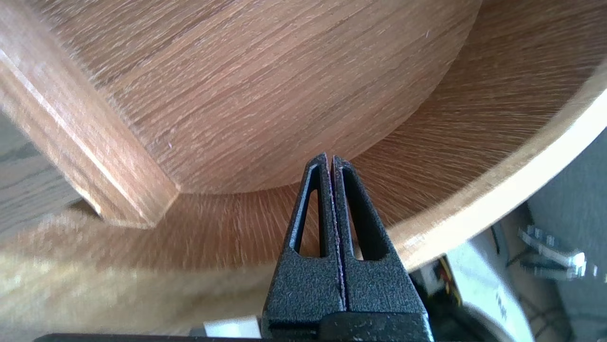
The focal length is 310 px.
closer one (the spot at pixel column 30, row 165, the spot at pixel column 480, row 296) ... the spot at pixel column 480, row 296
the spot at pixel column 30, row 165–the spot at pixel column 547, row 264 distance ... 87 centimetres
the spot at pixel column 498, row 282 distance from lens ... 52 centimetres
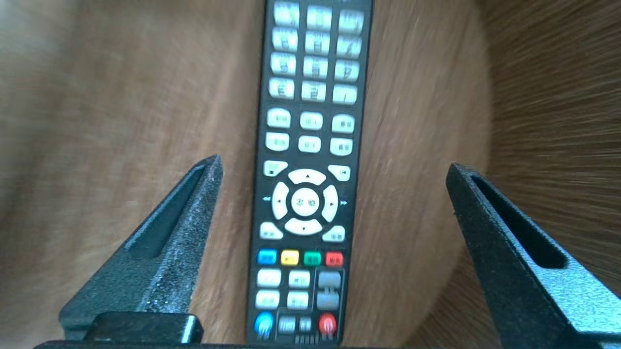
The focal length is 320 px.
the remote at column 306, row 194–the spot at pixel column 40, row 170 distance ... 13 centimetres
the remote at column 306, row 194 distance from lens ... 15 centimetres
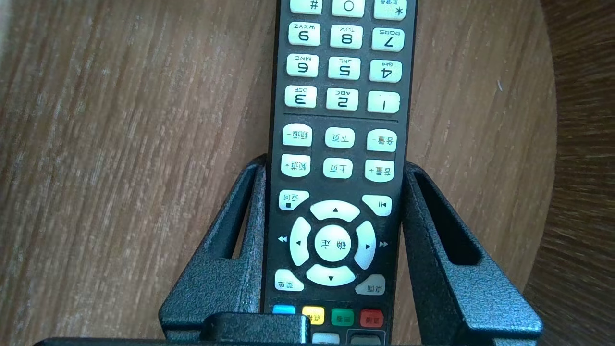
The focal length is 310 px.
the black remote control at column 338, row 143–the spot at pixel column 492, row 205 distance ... 9 centimetres
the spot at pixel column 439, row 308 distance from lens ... 7 centimetres
